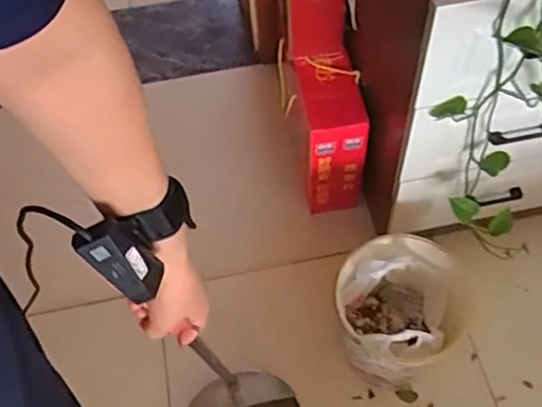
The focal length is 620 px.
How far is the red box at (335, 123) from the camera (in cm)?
124.7
